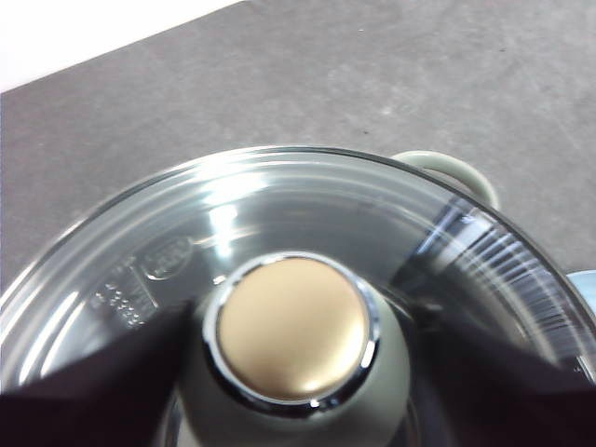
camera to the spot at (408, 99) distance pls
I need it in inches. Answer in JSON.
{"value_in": 17.8}
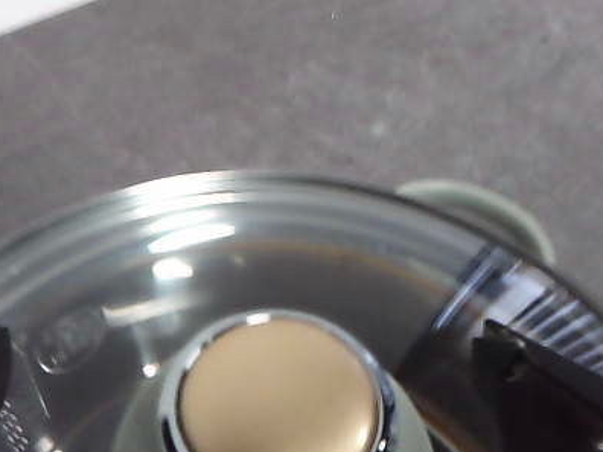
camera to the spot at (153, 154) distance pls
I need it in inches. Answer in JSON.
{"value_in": 18.1}
